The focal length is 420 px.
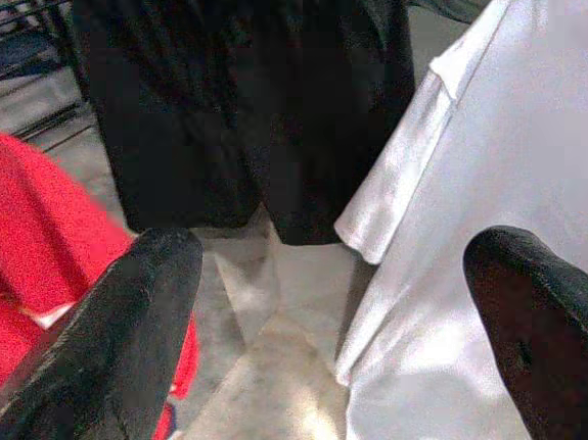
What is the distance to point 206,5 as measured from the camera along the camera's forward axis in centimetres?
47.9

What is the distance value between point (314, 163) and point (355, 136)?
79mm

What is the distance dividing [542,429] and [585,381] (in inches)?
0.59

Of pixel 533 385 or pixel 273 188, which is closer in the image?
pixel 533 385

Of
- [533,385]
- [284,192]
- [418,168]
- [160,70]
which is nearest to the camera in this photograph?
[533,385]

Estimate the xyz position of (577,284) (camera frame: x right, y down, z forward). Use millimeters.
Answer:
(48, 11, 69)

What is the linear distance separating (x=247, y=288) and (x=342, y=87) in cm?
54.2

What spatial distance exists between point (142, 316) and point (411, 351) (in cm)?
56.5

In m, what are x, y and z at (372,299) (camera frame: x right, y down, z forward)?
(0.116, 0.116, 0.608)

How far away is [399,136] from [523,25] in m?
0.15

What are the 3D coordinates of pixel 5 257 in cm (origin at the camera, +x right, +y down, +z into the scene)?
(-20.5, 2.7, 30.2)

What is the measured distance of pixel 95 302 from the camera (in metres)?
0.07

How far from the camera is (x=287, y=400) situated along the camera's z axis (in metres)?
0.75

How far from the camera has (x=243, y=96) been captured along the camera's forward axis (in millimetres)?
543

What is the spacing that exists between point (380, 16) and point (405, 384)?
0.50m

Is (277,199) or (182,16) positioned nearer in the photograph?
(182,16)

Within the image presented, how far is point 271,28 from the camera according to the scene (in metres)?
0.47

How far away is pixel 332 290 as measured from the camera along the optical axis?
88.5 cm

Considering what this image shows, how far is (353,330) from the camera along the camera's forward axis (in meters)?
0.67

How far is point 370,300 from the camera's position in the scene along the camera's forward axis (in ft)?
2.01

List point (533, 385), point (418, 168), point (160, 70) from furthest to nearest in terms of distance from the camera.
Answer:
point (160, 70), point (418, 168), point (533, 385)

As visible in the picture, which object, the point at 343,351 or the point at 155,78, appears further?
the point at 343,351

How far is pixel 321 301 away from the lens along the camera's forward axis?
86.9 centimetres
